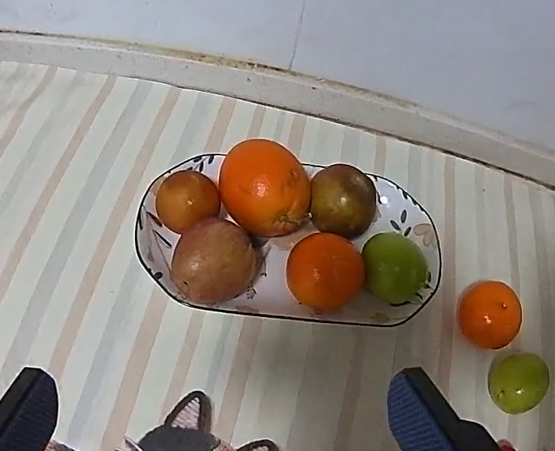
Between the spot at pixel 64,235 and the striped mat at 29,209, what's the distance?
around 0.050 m
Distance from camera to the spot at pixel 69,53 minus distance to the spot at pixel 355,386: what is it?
around 0.120 m
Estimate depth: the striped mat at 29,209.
around 0.417 m
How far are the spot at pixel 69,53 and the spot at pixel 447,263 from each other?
around 0.475 m
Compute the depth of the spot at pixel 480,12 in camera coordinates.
around 0.392 m
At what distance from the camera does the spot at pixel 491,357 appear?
around 0.412 m
